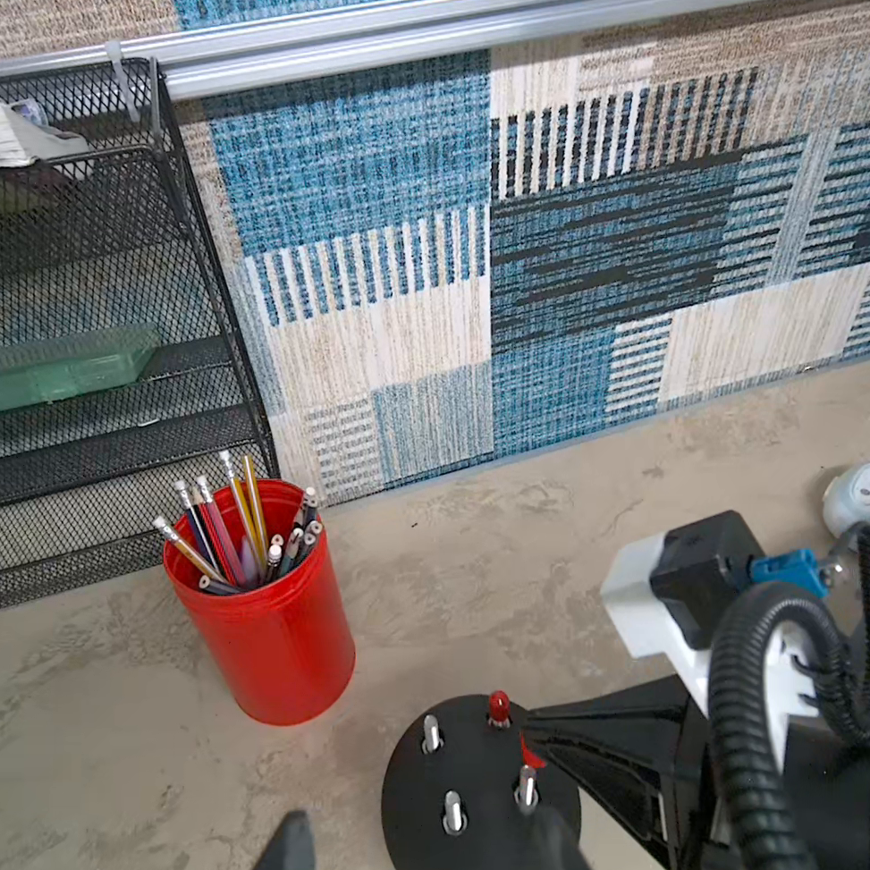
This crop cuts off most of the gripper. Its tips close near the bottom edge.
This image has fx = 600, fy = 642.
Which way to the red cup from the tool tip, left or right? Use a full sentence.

The side of the gripper that the red cup is on is the left.

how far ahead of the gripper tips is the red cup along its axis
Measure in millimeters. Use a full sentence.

Along the tool axis, the red cup sits beyond the tool tip by 258 mm.

